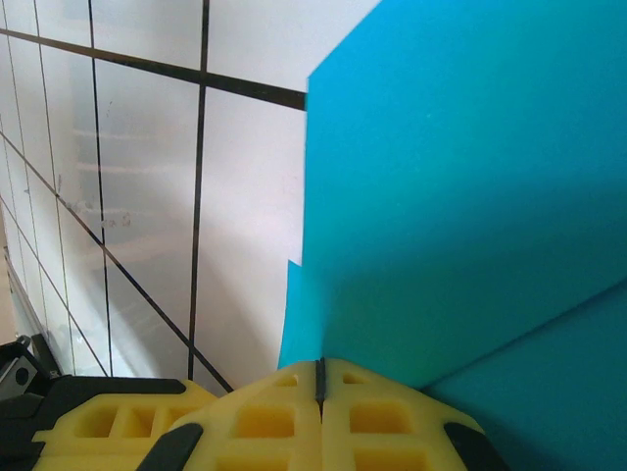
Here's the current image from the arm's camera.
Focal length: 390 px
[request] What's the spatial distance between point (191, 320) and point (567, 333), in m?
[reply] 0.127m
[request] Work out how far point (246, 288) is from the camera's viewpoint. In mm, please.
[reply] 118mm
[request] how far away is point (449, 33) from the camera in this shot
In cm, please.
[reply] 6.1cm
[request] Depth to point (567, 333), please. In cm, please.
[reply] 5.7cm
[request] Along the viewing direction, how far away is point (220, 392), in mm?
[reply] 143mm
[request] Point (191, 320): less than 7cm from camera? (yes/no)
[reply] no
